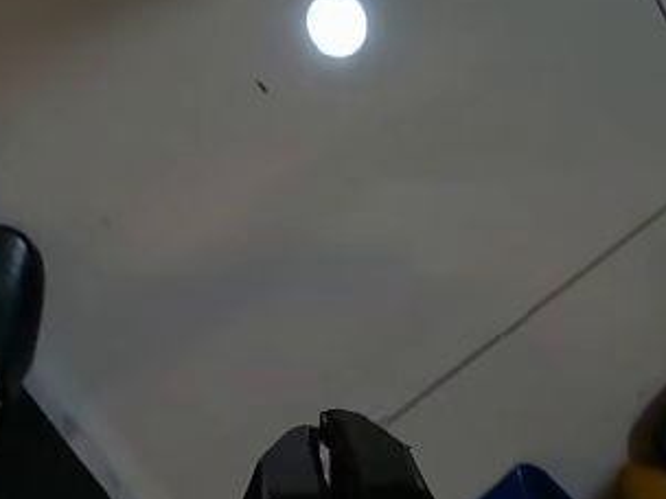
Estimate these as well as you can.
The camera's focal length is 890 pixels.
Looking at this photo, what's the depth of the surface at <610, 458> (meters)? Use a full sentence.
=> In this image, the depth of the surface at <610, 458> is roughly 0.791 meters.
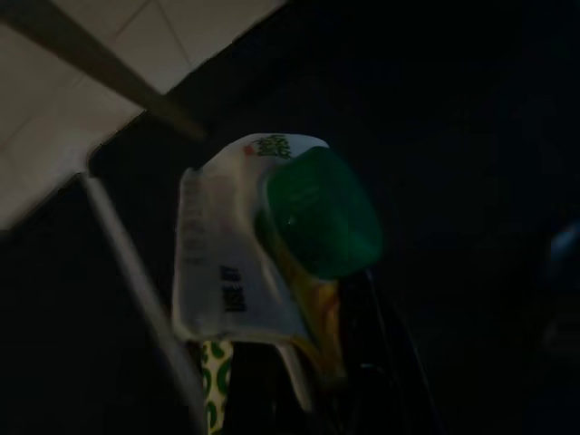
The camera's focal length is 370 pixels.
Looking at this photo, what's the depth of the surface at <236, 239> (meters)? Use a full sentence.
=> In this image, the depth of the surface at <236, 239> is roughly 0.074 meters.
